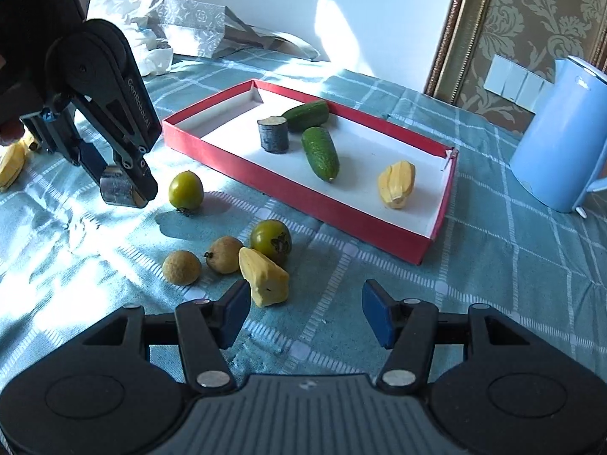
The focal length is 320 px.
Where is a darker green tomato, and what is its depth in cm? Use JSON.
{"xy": [272, 242], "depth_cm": 23.6}
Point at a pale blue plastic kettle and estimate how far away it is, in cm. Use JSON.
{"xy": [572, 140], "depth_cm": 33.9}
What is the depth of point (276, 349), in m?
0.20
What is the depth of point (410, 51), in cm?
69.3
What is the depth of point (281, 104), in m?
0.46
